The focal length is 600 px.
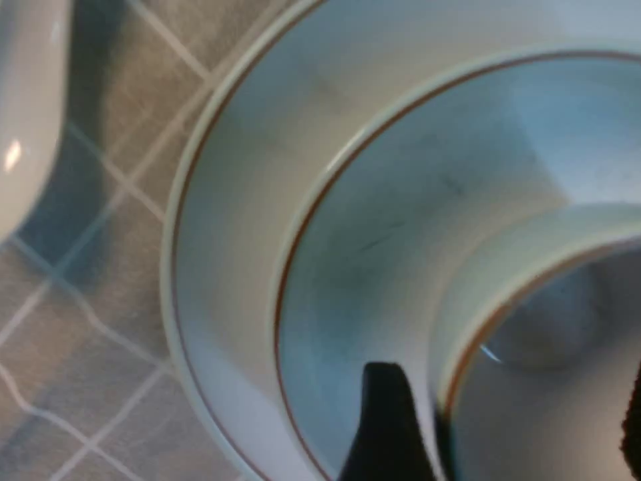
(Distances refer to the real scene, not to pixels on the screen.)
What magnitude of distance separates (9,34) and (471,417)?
0.542 ft

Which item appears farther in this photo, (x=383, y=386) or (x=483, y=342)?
(x=483, y=342)

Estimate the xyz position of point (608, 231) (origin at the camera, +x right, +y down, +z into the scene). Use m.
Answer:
(0.075, -0.002, 0.162)

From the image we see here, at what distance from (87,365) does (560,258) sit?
5.76 inches

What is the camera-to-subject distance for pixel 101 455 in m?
0.204

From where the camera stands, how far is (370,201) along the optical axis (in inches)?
6.74

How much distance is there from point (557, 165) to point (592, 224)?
18mm

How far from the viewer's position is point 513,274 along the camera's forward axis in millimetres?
164

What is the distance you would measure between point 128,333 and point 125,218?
38 mm

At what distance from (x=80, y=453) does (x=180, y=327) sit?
0.071m

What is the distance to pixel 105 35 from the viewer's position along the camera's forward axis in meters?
0.164

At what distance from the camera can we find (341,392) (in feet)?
0.615

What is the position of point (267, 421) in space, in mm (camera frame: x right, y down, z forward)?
(-17, 56, 187)

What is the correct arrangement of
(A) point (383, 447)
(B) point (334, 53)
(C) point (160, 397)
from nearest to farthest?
(A) point (383, 447) < (B) point (334, 53) < (C) point (160, 397)

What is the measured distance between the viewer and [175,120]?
0.170 m

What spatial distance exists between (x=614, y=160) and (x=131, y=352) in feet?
0.503

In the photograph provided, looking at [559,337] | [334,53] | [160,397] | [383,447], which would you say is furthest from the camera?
[160,397]

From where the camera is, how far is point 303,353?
184 mm

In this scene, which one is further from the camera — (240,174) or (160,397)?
(160,397)

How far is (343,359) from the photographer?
0.608 ft

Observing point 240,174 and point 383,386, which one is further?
point 240,174

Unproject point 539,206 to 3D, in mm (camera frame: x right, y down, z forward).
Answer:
(61, -10, 173)

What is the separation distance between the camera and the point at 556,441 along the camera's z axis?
172 mm
